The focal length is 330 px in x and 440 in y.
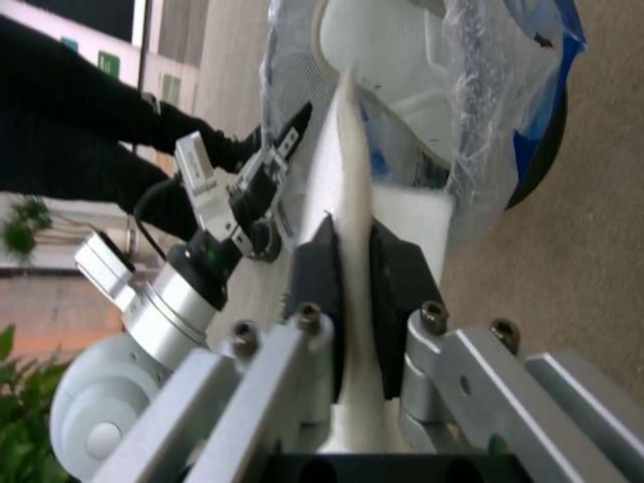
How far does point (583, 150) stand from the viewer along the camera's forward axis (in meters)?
0.414

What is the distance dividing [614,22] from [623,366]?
0.317 metres

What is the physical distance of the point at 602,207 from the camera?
39.6 centimetres

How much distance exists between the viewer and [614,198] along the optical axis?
386 mm

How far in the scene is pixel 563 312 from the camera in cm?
42.7

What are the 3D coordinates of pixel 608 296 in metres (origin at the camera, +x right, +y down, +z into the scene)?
(0.355, 0.051, 0.389)

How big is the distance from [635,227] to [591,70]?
161 mm

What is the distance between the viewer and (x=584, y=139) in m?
0.414

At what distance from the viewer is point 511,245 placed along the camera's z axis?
1.605ft

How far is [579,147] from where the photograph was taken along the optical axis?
1.370 feet

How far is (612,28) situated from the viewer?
39.4 centimetres

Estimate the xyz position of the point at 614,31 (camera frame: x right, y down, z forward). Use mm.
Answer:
(365, -196, 392)

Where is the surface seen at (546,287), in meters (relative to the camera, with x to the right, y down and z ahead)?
(0.318, 0.049, 0.446)

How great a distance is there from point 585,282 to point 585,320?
0.119ft

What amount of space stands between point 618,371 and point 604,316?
0.049 m

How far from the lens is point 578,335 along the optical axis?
413 mm
